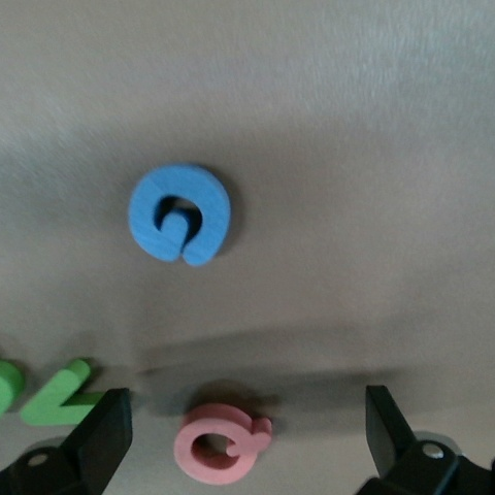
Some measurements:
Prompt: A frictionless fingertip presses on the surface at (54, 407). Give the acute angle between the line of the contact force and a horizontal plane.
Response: 88 degrees.

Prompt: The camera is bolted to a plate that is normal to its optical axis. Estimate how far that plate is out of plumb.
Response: 72 degrees.

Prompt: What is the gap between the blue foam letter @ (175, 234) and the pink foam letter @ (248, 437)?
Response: 0.058 meters.

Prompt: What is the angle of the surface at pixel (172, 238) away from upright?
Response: 89 degrees.

